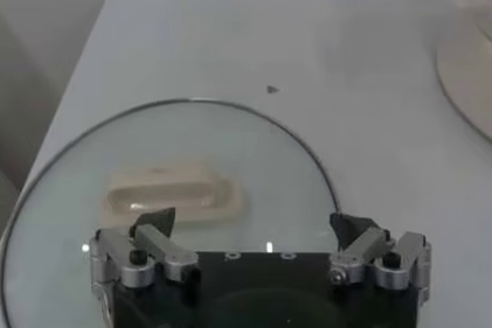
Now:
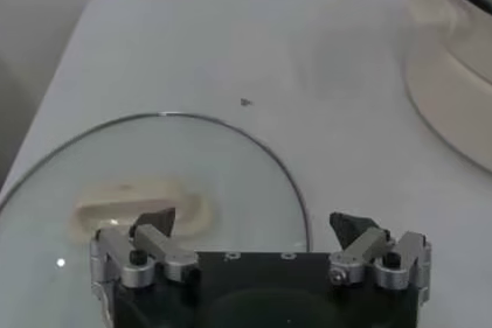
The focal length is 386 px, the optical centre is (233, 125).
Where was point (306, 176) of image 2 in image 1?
[336, 164]
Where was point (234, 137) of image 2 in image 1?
[261, 123]
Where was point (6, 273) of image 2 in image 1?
[37, 254]
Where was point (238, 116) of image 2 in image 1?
[266, 102]
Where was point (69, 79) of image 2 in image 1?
[94, 66]
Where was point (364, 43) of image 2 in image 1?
[392, 31]
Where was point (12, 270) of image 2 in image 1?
[43, 251]
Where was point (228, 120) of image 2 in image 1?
[255, 107]
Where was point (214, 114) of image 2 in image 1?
[240, 101]
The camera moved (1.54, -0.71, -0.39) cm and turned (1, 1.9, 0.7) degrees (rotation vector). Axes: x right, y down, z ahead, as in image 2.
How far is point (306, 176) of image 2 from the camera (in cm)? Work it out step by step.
Same point in image 1: (336, 164)
Lens distortion: small
With the camera's turn undone = (336, 164) rotated by (-1, -1.9, -0.7) degrees = (323, 169)
Shift in x = 323 − 306 = 17 px
Pixels from centre = 323 − 233 = 90 px
Depth = (focal length × move right − pixels from centre × move ahead) ÷ shift = (386 × 1.54 − 90 × (-0.39)) ÷ 17 = (594.44 − (-35.1)) ÷ 17 = 629.54 ÷ 17 = 37.0 cm
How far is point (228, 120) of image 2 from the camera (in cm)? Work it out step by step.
Same point in image 1: (255, 107)
Lens distortion: small
With the camera's turn undone = (255, 107) rotated by (-1, -1.9, -0.7) degrees = (242, 114)
Shift in x = 242 − 228 = 14 px
Pixels from centre = 242 − 233 = 9 px
Depth = (focal length × move right − pixels from centre × move ahead) ÷ shift = (386 × 1.54 − 9 × (-0.39)) ÷ 14 = (594.44 − (-3.51)) ÷ 14 = 597.95 ÷ 14 = 42.7 cm
